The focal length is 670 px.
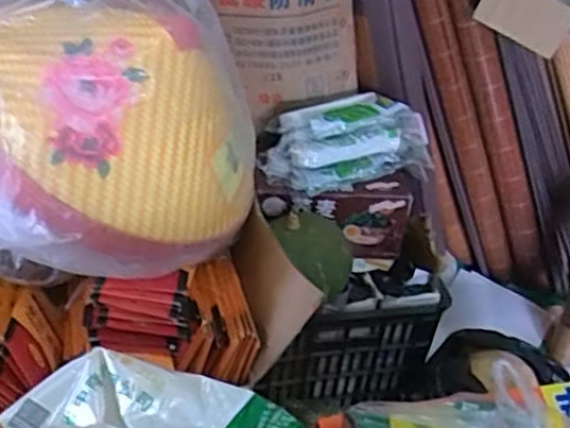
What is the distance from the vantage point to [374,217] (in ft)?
3.540

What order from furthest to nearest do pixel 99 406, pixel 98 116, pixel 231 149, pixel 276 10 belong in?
pixel 276 10 > pixel 231 149 > pixel 98 116 > pixel 99 406

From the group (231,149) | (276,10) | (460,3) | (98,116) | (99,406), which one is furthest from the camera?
(460,3)

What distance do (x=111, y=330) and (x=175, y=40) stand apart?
353 millimetres

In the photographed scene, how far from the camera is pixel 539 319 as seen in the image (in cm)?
149.9

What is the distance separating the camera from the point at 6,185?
2.240 feet

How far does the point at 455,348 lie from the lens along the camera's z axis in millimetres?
1144

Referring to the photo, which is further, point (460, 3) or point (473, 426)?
point (460, 3)

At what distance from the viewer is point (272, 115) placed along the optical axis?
1.162 metres

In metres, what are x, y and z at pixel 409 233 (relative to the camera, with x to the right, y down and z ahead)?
(0.222, 0.034, 1.198)

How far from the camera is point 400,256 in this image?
1.204 metres

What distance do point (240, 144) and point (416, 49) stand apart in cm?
46.7

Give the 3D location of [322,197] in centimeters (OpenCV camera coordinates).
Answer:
(5.9, -2.7, 105.6)

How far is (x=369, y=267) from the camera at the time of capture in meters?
1.131

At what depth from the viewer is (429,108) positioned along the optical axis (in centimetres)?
131.5

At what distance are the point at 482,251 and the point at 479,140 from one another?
0.301 meters

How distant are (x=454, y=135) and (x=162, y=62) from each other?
762 millimetres

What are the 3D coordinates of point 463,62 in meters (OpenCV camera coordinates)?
(0.352, -0.300, 1.322)

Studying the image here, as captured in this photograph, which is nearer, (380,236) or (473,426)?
(473,426)

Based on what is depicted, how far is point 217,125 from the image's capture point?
33.50 inches

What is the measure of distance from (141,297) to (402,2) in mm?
659

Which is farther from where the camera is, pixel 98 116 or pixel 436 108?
pixel 436 108

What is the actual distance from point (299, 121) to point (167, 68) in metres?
0.319
